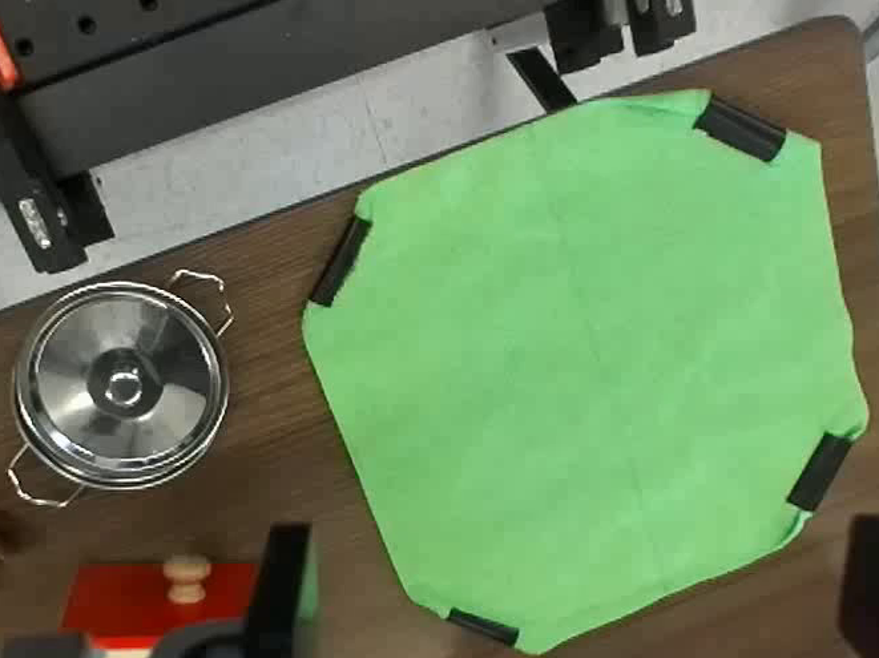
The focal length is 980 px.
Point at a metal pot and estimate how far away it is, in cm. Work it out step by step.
Location: (120, 384)
Edge pixels: (13, 381), (227, 396)
Size in the image = √((227 - 13)² + (396 - 381)²) = 215 px
Real size ≈ 10.0 cm
Depth = focal length × real size / size in the image = 980 × 10.0 / 215 = 45.6 cm
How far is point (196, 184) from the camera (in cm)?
117.1
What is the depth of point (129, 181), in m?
1.157
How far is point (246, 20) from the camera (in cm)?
43.6
